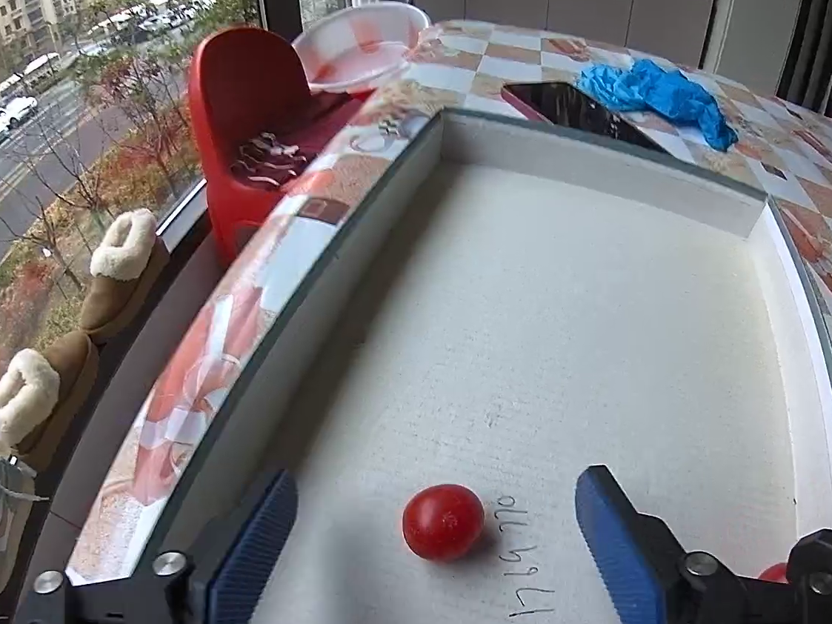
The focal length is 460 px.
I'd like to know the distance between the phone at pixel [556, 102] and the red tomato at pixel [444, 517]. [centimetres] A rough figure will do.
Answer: about 34 centimetres
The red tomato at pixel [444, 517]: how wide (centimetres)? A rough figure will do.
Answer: about 2 centimetres
